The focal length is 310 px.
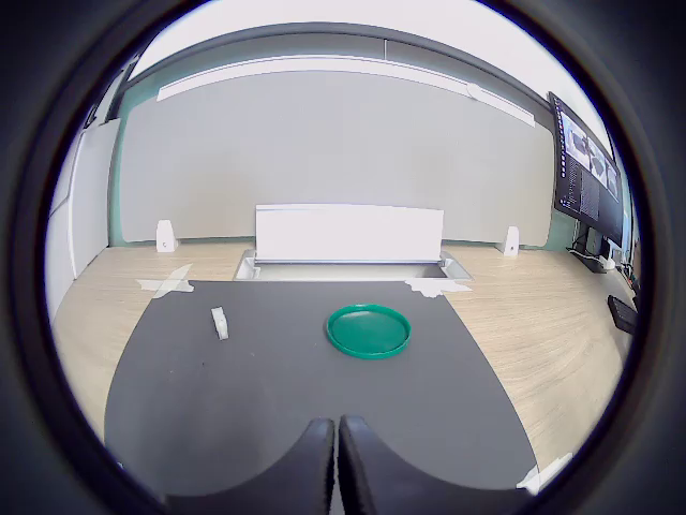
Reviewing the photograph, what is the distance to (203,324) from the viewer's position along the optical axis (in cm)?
29.1

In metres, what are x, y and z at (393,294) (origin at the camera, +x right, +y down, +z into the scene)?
(0.060, 0.036, 0.380)

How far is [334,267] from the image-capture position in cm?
49.6

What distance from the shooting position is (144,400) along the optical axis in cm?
16.6

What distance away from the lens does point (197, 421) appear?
0.566 feet

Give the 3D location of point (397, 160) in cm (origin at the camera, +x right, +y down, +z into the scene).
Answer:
(8.2, -16.9, 45.7)

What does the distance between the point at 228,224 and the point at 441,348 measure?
1.247 feet

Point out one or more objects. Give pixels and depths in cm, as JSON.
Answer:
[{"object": "flat round green lid", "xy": [369, 330], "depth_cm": 30.7}, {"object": "tiny white terminal", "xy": [220, 322], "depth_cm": 26.9}]

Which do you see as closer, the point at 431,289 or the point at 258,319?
the point at 258,319

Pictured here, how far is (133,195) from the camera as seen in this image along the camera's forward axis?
0.415 m

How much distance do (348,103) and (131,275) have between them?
17.94 inches

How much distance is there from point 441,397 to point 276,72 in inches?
19.09

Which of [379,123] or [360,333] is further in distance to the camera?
[379,123]

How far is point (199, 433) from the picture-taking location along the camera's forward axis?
16.0 cm

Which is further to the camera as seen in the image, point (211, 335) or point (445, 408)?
point (211, 335)

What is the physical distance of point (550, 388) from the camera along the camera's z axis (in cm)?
20.3

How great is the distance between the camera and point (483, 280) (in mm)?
428

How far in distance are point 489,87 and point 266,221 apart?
50.7 centimetres
